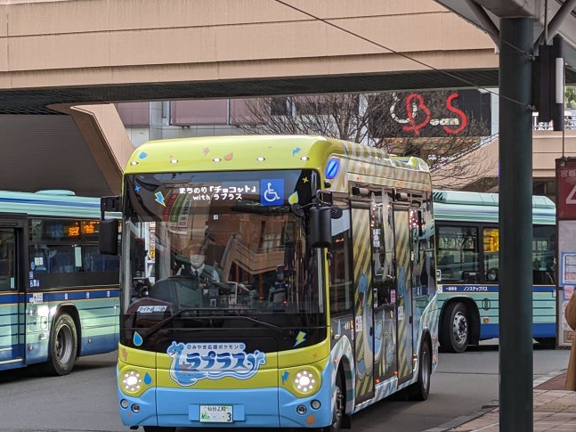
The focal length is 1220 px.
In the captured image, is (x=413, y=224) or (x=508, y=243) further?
(x=413, y=224)

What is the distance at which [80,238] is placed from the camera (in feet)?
64.5

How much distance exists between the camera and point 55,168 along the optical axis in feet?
111

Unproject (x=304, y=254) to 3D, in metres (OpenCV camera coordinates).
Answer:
(0.15, 0.35, 11.19)

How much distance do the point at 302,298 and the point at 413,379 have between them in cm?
412

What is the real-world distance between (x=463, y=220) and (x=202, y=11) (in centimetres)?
644

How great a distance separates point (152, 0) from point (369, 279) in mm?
10804

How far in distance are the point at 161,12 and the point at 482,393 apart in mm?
9691

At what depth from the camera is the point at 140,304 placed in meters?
11.5

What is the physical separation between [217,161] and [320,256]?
135 centimetres

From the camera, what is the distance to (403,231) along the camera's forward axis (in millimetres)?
14530

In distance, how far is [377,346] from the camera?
1309 centimetres

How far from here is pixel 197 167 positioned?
38.0 feet

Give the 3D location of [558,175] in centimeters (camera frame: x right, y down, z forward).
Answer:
(318, -48, 1440)

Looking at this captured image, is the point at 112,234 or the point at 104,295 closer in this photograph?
the point at 112,234

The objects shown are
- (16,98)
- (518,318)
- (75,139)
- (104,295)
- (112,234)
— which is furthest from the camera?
(75,139)

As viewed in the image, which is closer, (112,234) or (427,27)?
(112,234)

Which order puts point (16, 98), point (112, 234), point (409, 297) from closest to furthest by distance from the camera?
point (112, 234)
point (409, 297)
point (16, 98)

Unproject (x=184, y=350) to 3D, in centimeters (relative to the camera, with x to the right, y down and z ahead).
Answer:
(-95, 124, 1125)

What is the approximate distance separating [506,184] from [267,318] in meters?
2.56

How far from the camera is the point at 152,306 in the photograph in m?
11.4

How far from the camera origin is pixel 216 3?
21712mm

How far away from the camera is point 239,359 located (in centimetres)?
1116
